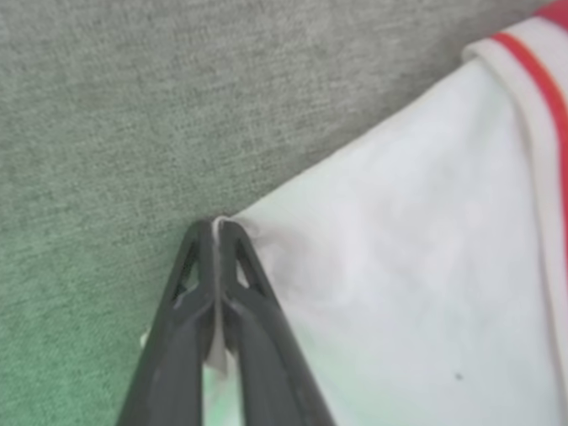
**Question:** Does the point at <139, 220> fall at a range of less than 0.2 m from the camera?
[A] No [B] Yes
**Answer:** [B] Yes

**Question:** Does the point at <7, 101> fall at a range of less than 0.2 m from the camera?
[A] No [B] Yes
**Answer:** [B] Yes

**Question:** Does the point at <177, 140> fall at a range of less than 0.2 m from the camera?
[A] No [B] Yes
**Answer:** [B] Yes

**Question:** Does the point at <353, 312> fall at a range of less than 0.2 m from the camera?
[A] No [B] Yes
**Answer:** [B] Yes

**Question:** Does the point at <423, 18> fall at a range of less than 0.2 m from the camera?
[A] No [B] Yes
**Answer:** [B] Yes

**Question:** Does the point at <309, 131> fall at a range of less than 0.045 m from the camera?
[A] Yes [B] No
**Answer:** [B] No

